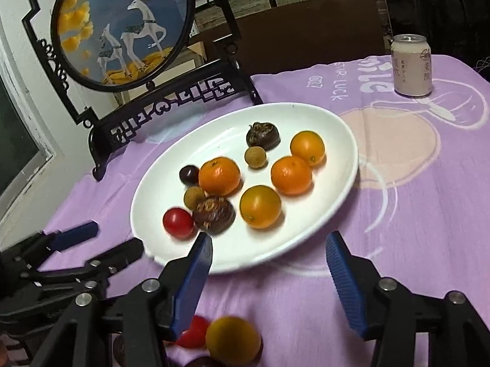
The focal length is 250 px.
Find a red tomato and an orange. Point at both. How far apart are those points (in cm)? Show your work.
Red tomato: at (192, 339), depth ≈ 13.7 cm
Orange: at (259, 206), depth ≈ 19.5 cm
Difference across the image ≈ 9.9 cm
Depth difference = 19.5 − 13.7 = 5.8 cm
Total distance = √(difference across the image² + depth difference²) = √(9.9² + 5.8²) = 11.5 cm
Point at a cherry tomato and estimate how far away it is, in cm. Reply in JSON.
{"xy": [176, 220], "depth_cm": 21.9}
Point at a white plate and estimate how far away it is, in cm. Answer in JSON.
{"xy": [239, 248], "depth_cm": 20.7}
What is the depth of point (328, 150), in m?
0.262
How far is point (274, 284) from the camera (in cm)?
17.9
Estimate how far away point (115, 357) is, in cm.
13.3
